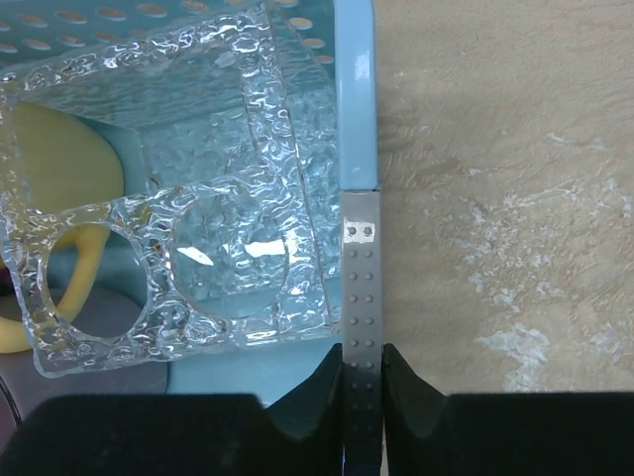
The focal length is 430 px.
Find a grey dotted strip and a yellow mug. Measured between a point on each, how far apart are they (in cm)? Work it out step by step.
Grey dotted strip: pixel (359, 203), depth ~ 11.8 cm
Yellow mug: pixel (73, 166), depth ~ 17.0 cm
Gap in the image plane ~ 11.8 cm
Depth gap = 17.0 - 11.8 = 5.2 cm
Straight-line distance = sqrt(gap in the image plane**2 + depth gap**2) = sqrt(11.8**2 + 5.2**2) = 12.9 cm
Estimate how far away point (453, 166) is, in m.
0.20
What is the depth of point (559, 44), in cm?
18.5
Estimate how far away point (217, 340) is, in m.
0.13
